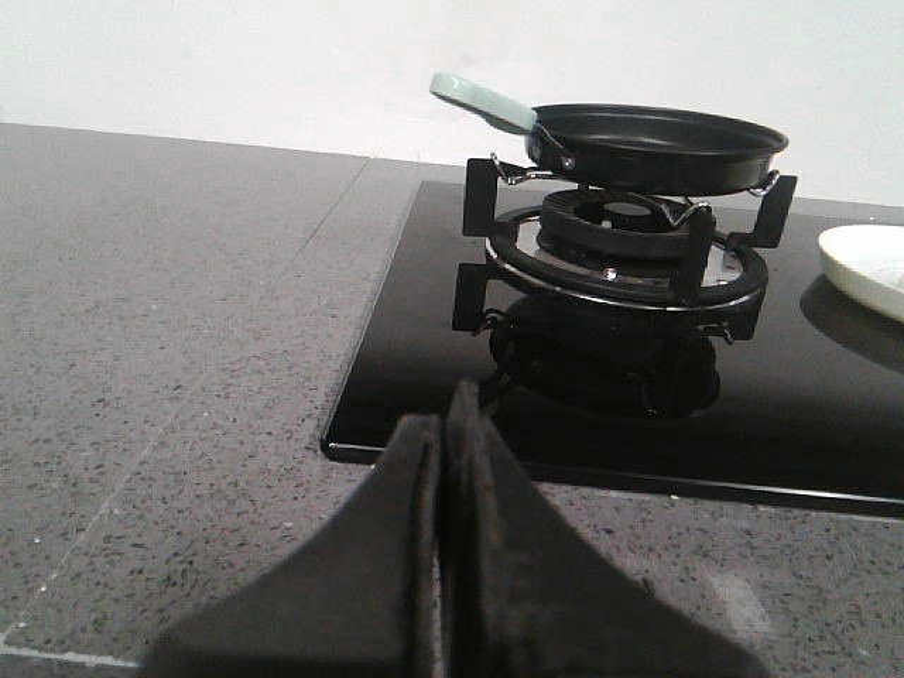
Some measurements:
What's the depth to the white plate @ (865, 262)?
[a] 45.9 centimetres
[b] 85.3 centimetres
a
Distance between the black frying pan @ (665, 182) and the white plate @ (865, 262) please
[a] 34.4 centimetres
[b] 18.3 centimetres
b
